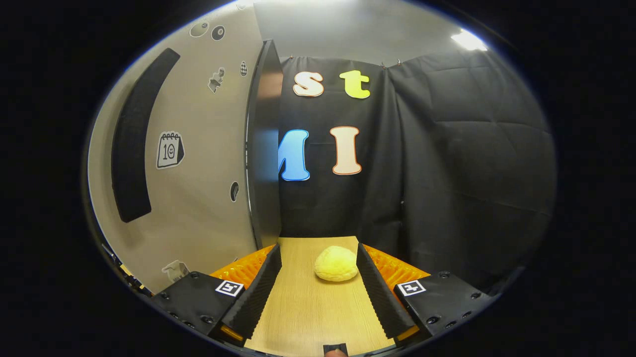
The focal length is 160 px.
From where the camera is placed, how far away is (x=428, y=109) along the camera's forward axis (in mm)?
635

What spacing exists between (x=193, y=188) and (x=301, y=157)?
667mm

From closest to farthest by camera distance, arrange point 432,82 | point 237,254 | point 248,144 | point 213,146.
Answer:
point 213,146 < point 237,254 < point 248,144 < point 432,82

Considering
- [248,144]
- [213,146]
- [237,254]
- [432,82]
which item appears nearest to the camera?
[213,146]

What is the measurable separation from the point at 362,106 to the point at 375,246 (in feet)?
3.16

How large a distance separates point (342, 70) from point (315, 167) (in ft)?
2.56

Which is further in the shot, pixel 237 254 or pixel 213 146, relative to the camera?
pixel 237 254

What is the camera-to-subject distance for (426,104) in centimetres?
63.7

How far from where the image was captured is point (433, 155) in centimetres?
65.1

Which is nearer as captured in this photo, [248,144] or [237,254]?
[237,254]

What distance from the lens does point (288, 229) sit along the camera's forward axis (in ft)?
2.75

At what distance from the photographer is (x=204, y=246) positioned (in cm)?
15.7

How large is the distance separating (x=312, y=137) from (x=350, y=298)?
0.82 m

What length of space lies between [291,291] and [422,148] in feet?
3.03

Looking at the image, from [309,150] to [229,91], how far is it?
24.05 inches

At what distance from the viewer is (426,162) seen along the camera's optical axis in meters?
0.68

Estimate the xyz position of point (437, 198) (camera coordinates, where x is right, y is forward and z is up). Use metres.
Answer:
(0.598, 0.636, -0.090)

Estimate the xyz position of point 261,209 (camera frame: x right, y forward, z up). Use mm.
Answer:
(-148, 387, -81)

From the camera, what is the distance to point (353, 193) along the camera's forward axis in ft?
2.81

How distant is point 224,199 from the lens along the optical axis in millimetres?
232

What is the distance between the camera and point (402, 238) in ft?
2.56

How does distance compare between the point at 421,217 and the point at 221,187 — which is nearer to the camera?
the point at 221,187

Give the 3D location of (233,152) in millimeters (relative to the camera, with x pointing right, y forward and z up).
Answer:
(-160, 264, 63)
